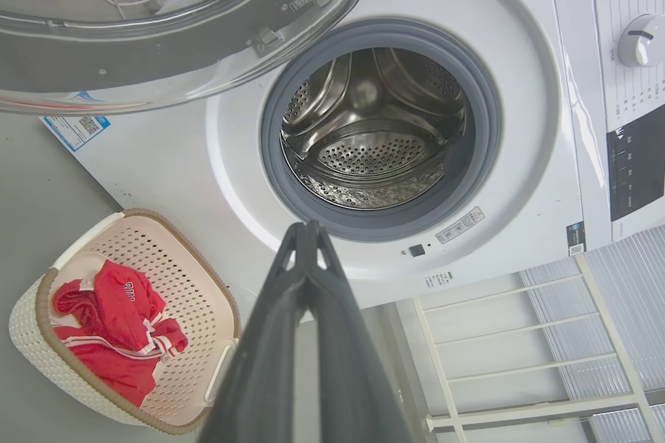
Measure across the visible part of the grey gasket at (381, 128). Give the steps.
Physical span ≈ 34.3 cm
Edges: (284, 203), (476, 57)
Span in pixels = √((476 - 284)² + (203 - 57)²) = 241 px
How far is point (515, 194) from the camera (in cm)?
45.3
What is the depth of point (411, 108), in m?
0.770
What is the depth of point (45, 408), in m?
0.397
